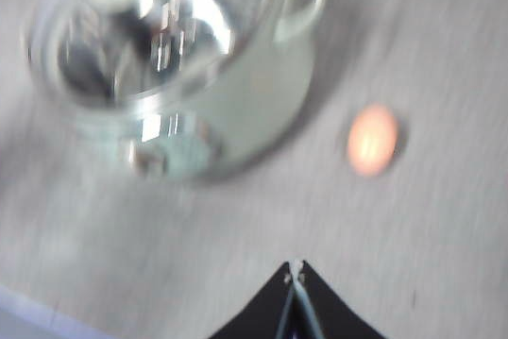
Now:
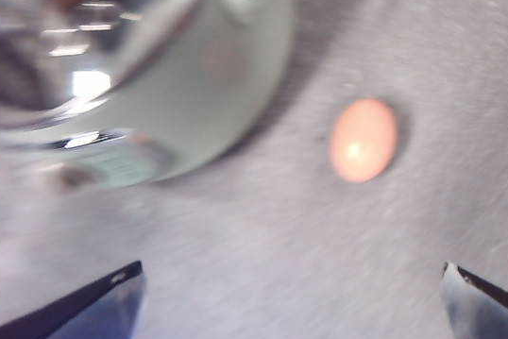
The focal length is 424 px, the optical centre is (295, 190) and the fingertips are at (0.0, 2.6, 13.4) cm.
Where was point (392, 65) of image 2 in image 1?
[391, 89]
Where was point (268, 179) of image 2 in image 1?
[297, 172]
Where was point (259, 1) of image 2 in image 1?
[290, 40]
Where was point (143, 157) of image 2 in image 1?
[205, 142]
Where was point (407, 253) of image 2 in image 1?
[410, 222]
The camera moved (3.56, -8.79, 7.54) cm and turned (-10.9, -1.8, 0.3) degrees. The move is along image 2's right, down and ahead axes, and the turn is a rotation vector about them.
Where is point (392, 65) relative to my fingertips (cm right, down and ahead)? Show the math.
Match in image 1: (391, 89)
Lens distortion: small
Without the rotation = (391, 89) rotated by (10.9, 1.8, -0.3) degrees = (411, -3)
Parallax in y = -3 − 65 = -68 px
Pixels from centre = -3 − 190 = -193 px
Depth = (focal length × move down − pixels from centre × move ahead) / parallax = (424 × (-8.79) − (-193) × 7.54) / (-68) = (-3726.96 − (-1455.22)) / (-68) = -2271.74 / (-68) = 33.4 cm
Right of the camera = (x − centre x) × depth / focal length = (392 − 295) × 33.4 / 424 = 7.6 cm
Down from the camera = (y − centre y) × depth / focal length = (65 − 190) × 33.4 / 424 = -9.8 cm
From the fingertips = (right, down, depth) − fingertips = (7.6, -9.8, 33.4) − (0.0, 2.6, 13.4) = (7.6, -12.4, 20.0) cm
Between the fingers? no
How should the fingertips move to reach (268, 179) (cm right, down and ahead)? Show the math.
Match in image 1: (297, 172)
Lens distortion: small
Without the rotation = (297, 172) rotated by (10.9, 1.8, -0.3) degrees = (310, 89)
Parallax in y = 89 − 179 = -90 px
Pixels from centre = 89 − 190 = -101 px
Depth = (focal length × move down − pixels from centre × move ahead) / parallax = (424 × (-8.79) − (-101) × 7.54) / (-90) = (-3726.96 − (-761.54)) / (-90) = -2965.42 / (-90) = 32.9 cm
Right of the camera = (x − centre x) × depth / focal length = (268 − 295) × 32.9 / 424 = -2.1 cm
Down from the camera = (y − centre y) × depth / focal length = (179 − 190) × 32.9 / 424 = -0.9 cm
From the fingertips = (right, down, depth) − fingertips = (-2.1, -0.9, 32.9) − (0.0, 2.6, 13.4) = (-2.1, -3.5, 19.5) cm
Between the fingers? no
